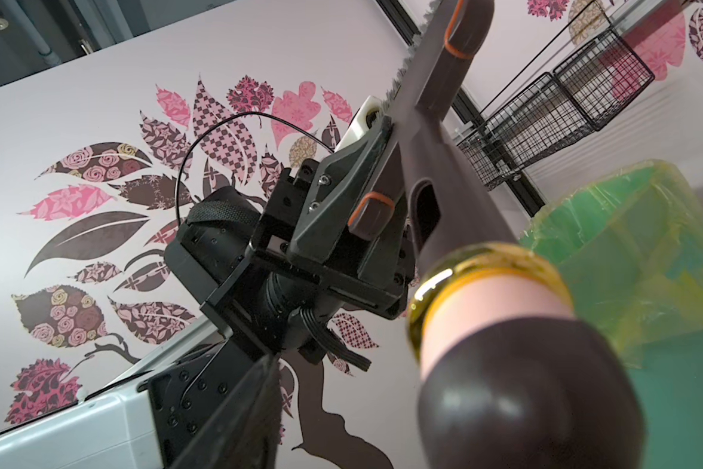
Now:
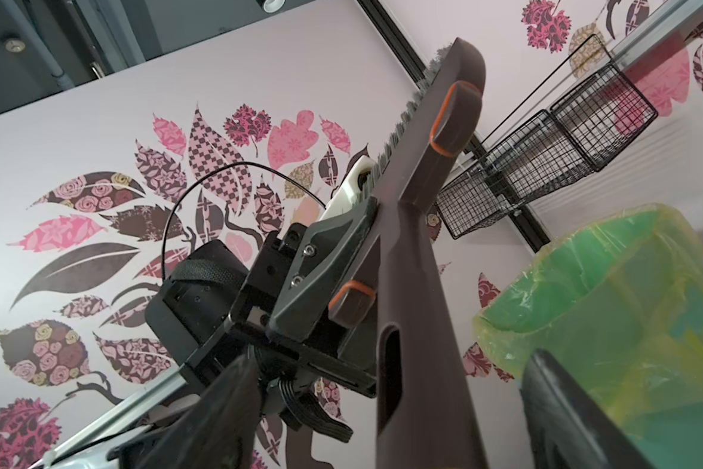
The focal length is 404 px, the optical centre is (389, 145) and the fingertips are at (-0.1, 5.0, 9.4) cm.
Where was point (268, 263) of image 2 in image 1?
[284, 195]
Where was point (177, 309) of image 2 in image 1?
[194, 252]
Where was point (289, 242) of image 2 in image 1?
[303, 176]
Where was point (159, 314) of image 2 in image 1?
[177, 257]
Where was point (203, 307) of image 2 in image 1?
[220, 248]
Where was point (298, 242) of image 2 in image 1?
[312, 174]
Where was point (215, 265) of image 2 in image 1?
[230, 206]
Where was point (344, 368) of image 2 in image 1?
[364, 289]
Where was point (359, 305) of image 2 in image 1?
[379, 215]
